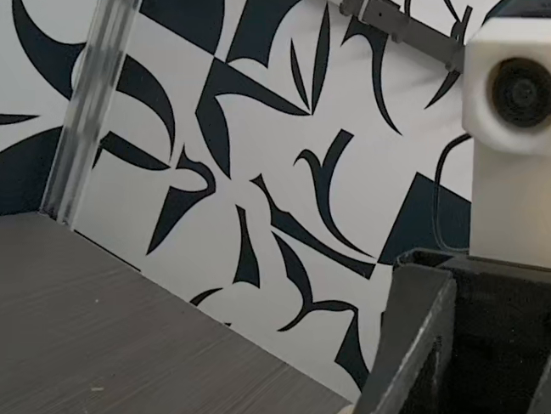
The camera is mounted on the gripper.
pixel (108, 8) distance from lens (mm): 926
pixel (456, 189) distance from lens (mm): 732
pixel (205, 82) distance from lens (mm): 897
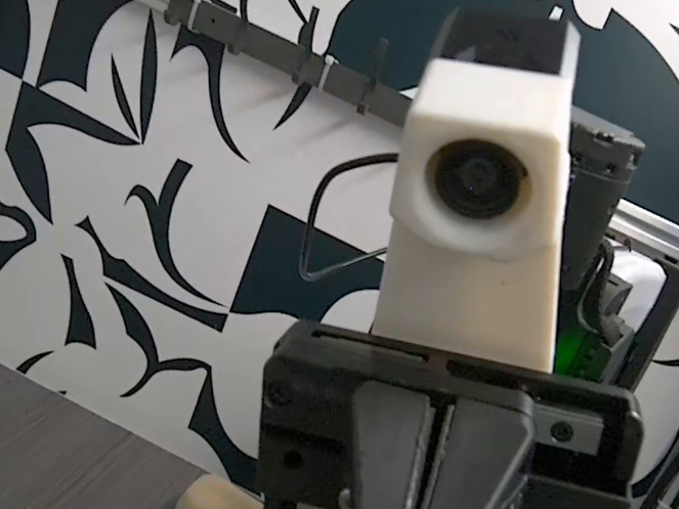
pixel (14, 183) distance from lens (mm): 876
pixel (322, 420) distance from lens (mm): 176
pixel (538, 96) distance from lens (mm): 131
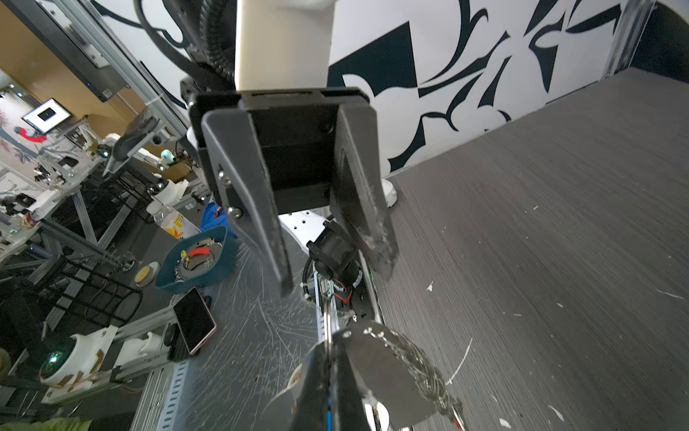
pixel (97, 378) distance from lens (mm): 610
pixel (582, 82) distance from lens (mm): 636
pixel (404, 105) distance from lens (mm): 622
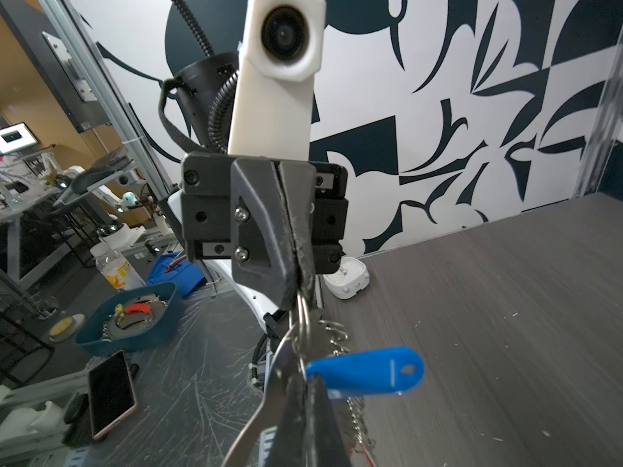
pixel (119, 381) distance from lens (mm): 529
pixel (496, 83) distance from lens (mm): 573
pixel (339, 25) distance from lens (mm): 494
